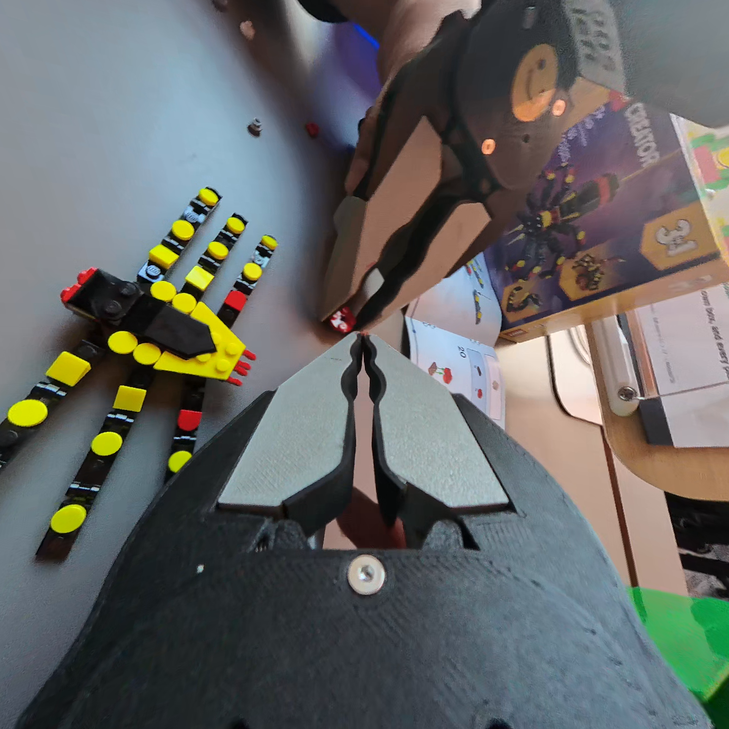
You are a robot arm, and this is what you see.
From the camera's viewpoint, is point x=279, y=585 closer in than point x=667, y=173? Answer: Yes
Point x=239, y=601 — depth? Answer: Around 4.7 centimeters
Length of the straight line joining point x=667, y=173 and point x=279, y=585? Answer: Around 28.8 centimeters
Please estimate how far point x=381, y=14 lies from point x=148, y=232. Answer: Around 18.0 centimeters
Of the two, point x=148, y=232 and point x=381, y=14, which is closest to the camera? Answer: Point x=148, y=232
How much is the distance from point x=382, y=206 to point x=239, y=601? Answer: Around 14.5 centimeters
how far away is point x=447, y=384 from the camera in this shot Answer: Around 22.1 centimeters
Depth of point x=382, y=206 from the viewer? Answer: Around 14.0 centimeters
